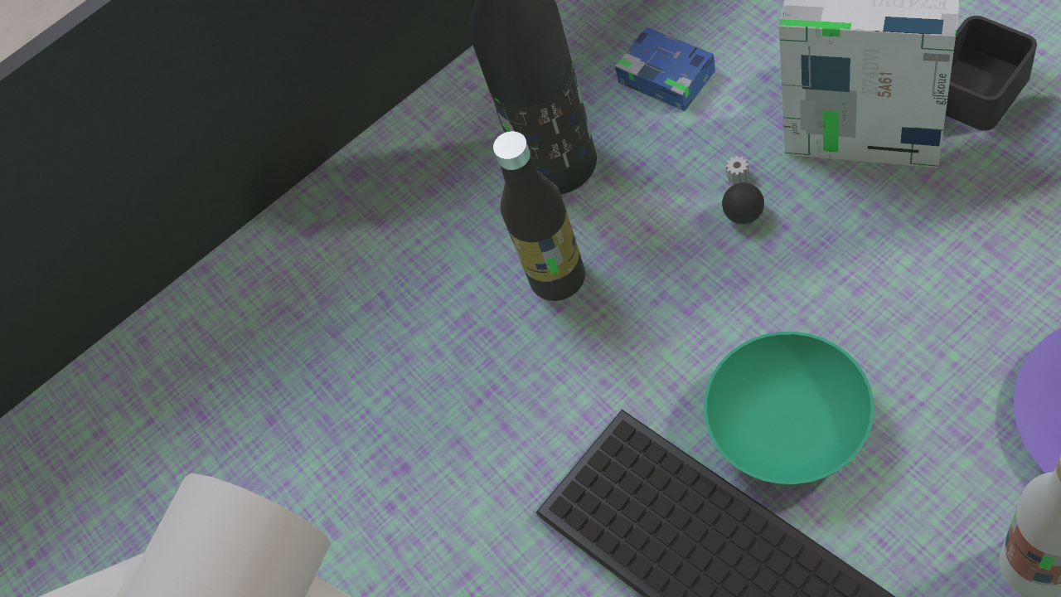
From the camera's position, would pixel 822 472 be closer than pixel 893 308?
Yes

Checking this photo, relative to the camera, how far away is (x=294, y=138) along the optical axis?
1.403 m

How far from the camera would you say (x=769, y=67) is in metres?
1.396

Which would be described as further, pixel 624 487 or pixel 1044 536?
pixel 624 487

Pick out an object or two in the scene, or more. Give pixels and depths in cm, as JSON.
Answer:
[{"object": "bottle", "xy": [538, 222], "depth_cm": 118.2}, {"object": "ball", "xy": [743, 203], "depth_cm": 126.9}]

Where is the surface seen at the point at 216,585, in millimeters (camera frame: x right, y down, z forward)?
(-185, 170, 744)

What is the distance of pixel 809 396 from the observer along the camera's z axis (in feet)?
3.906

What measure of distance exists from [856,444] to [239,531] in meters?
0.600

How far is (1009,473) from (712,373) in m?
0.276

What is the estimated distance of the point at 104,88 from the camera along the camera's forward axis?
1195 millimetres

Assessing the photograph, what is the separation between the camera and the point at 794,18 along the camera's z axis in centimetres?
116.2

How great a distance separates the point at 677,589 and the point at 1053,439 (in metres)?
0.360

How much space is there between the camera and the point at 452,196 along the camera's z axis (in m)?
1.397

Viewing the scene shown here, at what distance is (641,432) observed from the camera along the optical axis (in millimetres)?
1196

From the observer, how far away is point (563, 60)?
1216 mm

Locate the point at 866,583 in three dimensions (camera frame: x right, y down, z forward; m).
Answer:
(0.289, 0.245, 1.085)

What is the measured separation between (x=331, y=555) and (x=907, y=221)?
0.659 metres
